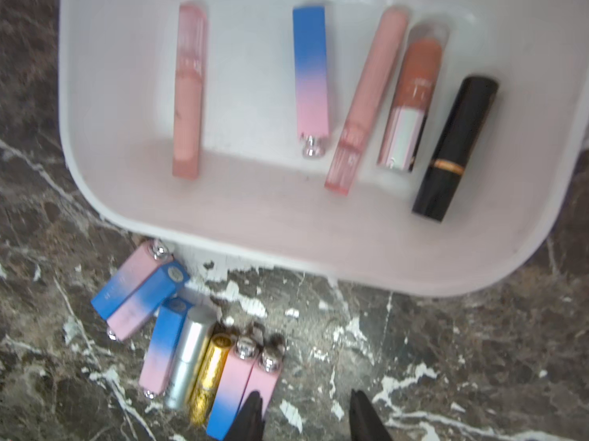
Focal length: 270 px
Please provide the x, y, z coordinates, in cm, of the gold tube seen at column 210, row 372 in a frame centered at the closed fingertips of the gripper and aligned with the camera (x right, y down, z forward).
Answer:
(-7.3, 5.2, 11.1)
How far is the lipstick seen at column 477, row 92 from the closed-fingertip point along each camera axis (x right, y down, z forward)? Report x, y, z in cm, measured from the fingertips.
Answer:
(9.6, -12.2, 5.3)
